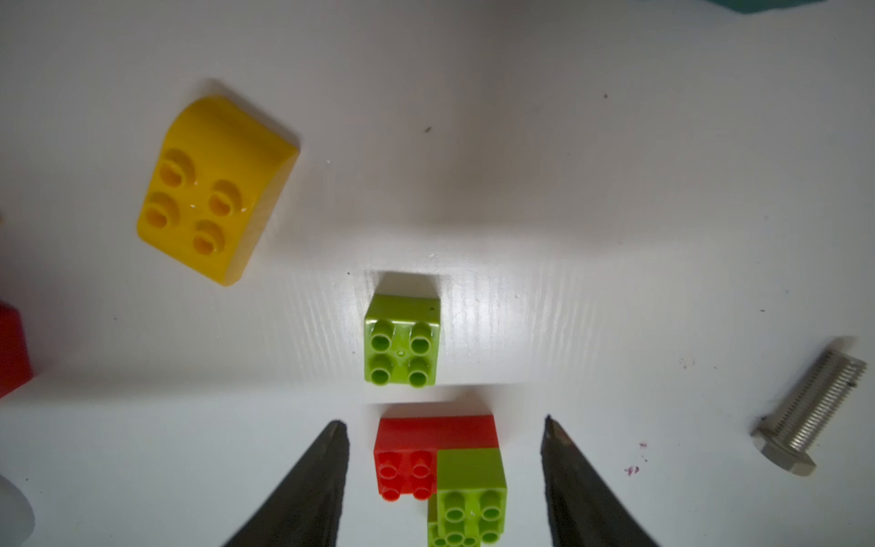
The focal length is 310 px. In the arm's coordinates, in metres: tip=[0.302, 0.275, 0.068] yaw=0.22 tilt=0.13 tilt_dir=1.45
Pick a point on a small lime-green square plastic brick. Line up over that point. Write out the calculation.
Small lime-green square plastic brick: at (402, 320)
Where the gripper would land: (442, 356)
Error right in the image ≈ -0.016 m
Error up in the image ≈ 0.018 m
Image right, in the arm's axes = (cos(yaw), sin(yaw)) = (cos(0.22), sin(0.22)) = (0.976, 0.218)
Image up, in the arm's axes = (-sin(yaw), cos(yaw)) = (-0.218, 0.976)
Move = error right · image right + error up · image up = -0.016 · (0.976, 0.218) + 0.018 · (-0.218, 0.976) = (-0.020, 0.014) m
Target = tip + move = (0.302, 0.275) + (-0.020, 0.014) = (0.282, 0.289) m
Distance to move = √((-0.020)² + 0.014²) = 0.024 m
Lined up to begin with (within 0.02 m)? 0.024 ≥ 0.02, so no
